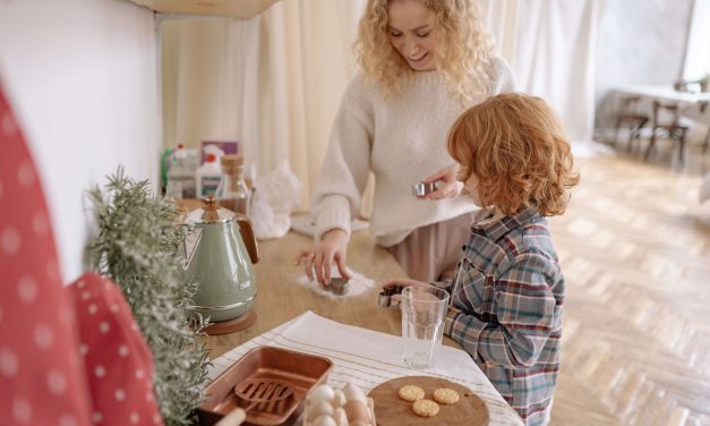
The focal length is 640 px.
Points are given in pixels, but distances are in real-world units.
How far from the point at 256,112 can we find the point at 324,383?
1.34 m

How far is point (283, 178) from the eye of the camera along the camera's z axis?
175 cm

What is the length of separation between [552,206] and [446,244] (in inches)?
20.3

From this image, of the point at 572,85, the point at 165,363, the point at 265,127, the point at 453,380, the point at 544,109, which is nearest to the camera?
the point at 165,363

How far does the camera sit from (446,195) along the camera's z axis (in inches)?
56.0

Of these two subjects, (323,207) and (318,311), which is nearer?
(318,311)

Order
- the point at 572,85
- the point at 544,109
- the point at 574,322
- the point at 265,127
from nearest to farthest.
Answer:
the point at 544,109
the point at 265,127
the point at 574,322
the point at 572,85

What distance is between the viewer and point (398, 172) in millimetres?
1570

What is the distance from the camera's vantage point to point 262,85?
2.04 metres

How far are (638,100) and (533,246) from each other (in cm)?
712

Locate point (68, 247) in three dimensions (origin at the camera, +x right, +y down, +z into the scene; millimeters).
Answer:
(-270, 33, 603)

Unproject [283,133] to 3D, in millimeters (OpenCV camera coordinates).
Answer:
(-223, -250, 2000)

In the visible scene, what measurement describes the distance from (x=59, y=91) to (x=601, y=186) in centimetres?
564

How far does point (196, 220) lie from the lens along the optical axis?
3.37ft

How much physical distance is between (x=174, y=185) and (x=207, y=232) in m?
0.83

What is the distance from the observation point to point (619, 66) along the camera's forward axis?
314 inches

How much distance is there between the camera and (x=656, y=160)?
6.89 m

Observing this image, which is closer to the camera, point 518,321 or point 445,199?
point 518,321

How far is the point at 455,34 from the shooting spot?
4.68 ft

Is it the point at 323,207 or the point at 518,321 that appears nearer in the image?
the point at 518,321

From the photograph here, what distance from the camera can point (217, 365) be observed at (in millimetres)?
938

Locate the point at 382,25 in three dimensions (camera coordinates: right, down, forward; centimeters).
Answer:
(6, -43, 145)

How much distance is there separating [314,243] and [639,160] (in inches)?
245
